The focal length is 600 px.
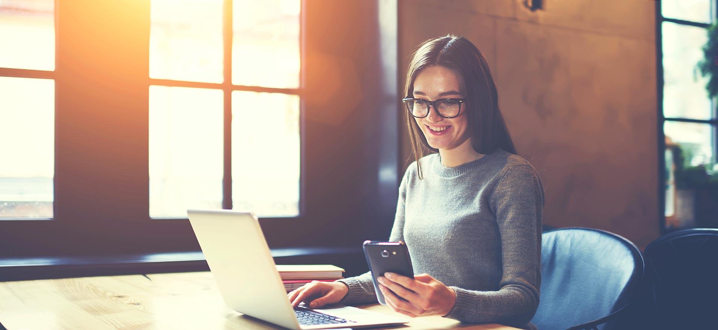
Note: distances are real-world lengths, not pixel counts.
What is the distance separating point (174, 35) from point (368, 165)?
1058mm

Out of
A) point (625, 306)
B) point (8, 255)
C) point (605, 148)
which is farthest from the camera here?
point (605, 148)

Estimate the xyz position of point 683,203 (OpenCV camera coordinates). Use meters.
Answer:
(1.91, 0.22, 3.54)

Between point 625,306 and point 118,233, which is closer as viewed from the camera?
point 625,306

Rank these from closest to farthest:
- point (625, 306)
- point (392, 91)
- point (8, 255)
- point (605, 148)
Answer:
point (625, 306)
point (8, 255)
point (392, 91)
point (605, 148)

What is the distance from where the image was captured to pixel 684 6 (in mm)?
3680

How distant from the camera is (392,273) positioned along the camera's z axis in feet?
3.77

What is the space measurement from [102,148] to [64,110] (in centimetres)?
20

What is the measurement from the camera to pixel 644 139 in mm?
3426

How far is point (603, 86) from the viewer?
3.30m

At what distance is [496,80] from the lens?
9.65 ft

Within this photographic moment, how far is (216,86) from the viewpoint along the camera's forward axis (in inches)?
104

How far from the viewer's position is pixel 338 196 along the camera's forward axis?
288cm

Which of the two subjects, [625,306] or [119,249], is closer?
[625,306]

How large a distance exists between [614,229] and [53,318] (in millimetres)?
2872

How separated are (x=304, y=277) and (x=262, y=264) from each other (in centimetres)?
53

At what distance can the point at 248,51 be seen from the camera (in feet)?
8.99

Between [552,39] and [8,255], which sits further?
[552,39]

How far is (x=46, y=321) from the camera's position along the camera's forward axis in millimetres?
1286

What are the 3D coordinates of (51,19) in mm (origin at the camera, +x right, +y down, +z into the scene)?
(-1205, -572, 2363)

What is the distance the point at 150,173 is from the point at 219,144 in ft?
1.05

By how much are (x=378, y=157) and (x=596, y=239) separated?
138 cm

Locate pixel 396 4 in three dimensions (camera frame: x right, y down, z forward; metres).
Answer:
(0.17, -0.72, 2.71)
